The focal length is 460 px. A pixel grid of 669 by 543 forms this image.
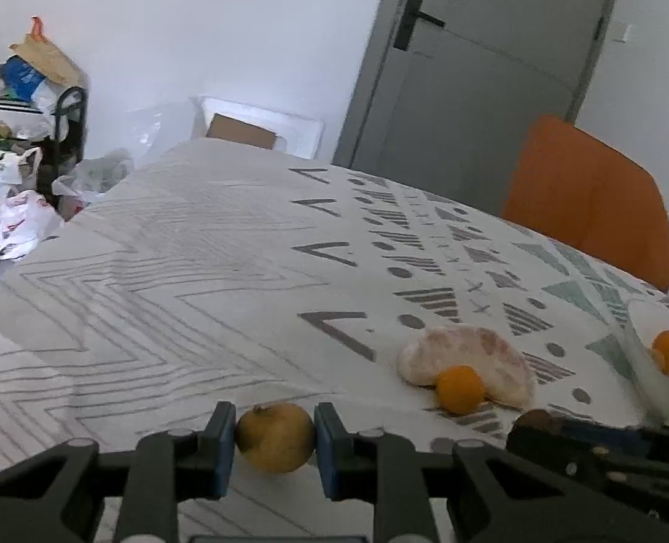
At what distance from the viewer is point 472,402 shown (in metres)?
0.218

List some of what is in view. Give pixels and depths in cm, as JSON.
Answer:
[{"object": "tablecloth", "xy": [172, 289], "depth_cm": 23.2}]

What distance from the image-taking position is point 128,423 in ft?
0.509

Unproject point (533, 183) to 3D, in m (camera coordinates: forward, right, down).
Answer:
(0.730, 0.347, -0.156)

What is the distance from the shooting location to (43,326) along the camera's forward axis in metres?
0.179

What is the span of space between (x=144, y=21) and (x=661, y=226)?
172.8cm

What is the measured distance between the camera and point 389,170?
1739 mm

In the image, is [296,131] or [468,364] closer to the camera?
[468,364]

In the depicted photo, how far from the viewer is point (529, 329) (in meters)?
0.321

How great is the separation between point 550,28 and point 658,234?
1.102 m

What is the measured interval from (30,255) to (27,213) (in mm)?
1220

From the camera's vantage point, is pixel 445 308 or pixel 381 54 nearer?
pixel 445 308

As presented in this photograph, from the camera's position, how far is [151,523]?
6.0cm

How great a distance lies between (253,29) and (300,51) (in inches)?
7.43

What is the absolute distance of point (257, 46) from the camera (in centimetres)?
150.0

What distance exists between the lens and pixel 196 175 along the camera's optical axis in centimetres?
38.1

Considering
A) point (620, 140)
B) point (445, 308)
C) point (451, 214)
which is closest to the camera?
point (445, 308)

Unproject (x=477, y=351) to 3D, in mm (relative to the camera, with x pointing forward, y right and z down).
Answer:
(247, 81, 44)
